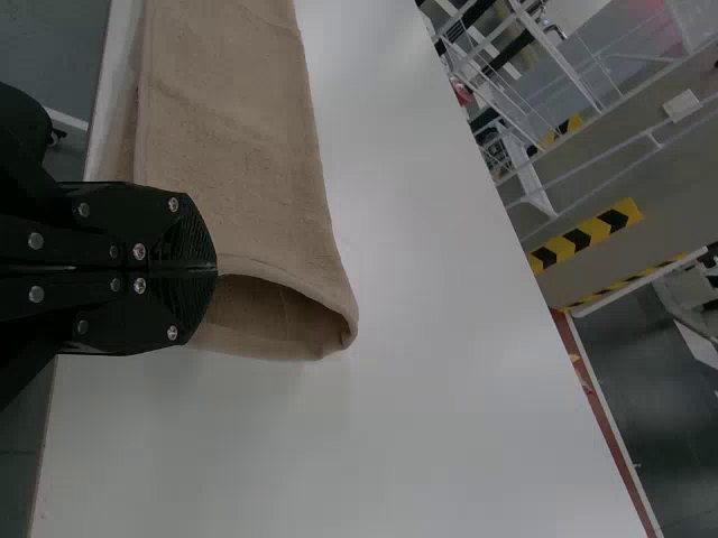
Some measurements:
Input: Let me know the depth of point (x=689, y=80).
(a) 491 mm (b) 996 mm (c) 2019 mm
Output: c
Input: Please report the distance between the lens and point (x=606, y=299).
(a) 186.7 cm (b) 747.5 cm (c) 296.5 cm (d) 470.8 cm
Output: c
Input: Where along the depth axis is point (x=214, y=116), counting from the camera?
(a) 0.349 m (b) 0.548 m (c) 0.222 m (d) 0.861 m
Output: a
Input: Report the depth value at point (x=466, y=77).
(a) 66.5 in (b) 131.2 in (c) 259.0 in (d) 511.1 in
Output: a
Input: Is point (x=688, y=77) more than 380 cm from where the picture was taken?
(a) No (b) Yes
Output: a
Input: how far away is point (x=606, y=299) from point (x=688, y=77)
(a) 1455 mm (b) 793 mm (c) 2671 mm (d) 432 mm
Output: a
